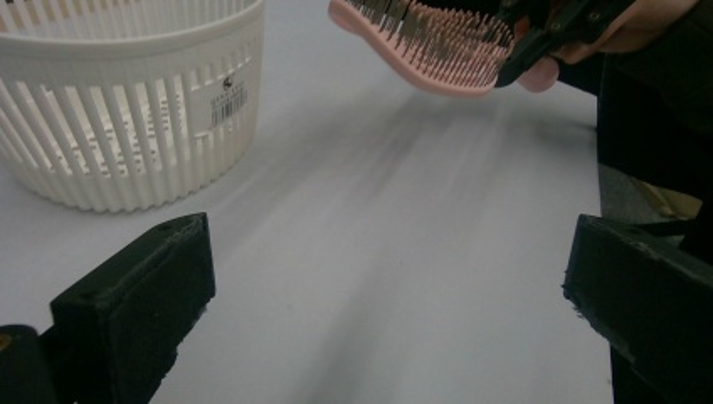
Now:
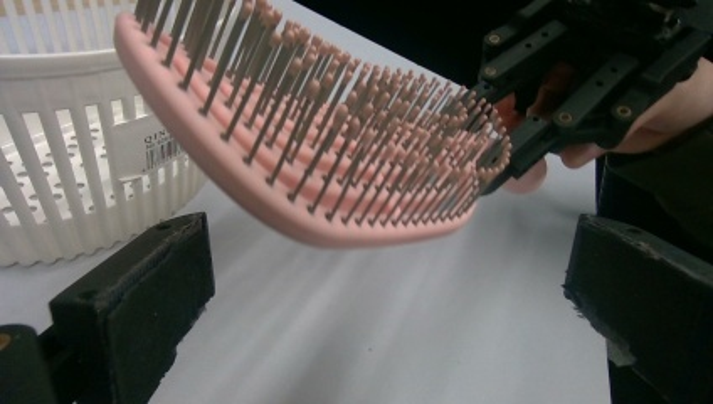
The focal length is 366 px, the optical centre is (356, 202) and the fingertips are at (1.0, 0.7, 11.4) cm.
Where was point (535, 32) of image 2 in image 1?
out of view
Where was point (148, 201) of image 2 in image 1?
[212, 155]
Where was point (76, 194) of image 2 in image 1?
[165, 149]
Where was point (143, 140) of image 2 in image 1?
[210, 102]
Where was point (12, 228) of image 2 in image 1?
[105, 181]
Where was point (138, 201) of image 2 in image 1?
[206, 155]
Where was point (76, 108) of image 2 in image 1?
[168, 78]
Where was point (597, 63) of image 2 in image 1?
out of view
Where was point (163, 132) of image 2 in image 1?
[224, 94]
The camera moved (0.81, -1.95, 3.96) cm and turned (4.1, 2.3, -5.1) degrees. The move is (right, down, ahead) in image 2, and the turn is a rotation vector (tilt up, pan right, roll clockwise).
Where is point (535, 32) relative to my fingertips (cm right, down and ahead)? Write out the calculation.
In image 1: out of view, so can't triangulate
Estimated depth ≈ 18.0 cm
Right of the camera = (x − centre x) × depth ÷ focal length = (535 − 356) × 18.0 ÷ 366 = 8.8 cm
Down from the camera = (y − centre y) × depth ÷ focal length = (32 − 202) × 18.0 ÷ 366 = -8.4 cm
Offset = (right, down, depth) − fingertips = (8.8, -8.4, 18.0) − (1.0, 0.7, 11.4) = (7.8, -9.1, 6.6) cm
Between the fingers? no
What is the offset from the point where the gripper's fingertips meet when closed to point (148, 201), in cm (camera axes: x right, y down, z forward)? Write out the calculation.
In image 1: (212, 155)
Lens distortion: small
With the camera's turn undone = (212, 155) rotated by (-4.1, -2.3, 5.1) degrees = (200, 167)
Disparity in x = 200 − 148 = 52 px
Pixels from centre = 200 − 356 = -156 px
Depth = (focal length × move right − pixels from centre × move ahead) ÷ disparity = (366 × 0.81 − (-156) × 3.96) ÷ 52 = (296.46 − (-617.76)) ÷ 52 = 914.22 ÷ 52 = 17.6 cm
Right of the camera = (x − centre x) × depth ÷ focal length = (148 − 356) × 17.6 ÷ 366 = -10.0 cm
Down from the camera = (y − centre y) × depth ÷ focal length = (201 − 202) × 17.6 ÷ 366 = 0.0 cm
Offset = (right, down, depth) − fingertips = (-10.0, 0.0, 17.6) − (1.0, 0.7, 11.4) = (-11.0, -0.7, 6.2) cm
Between the fingers? no
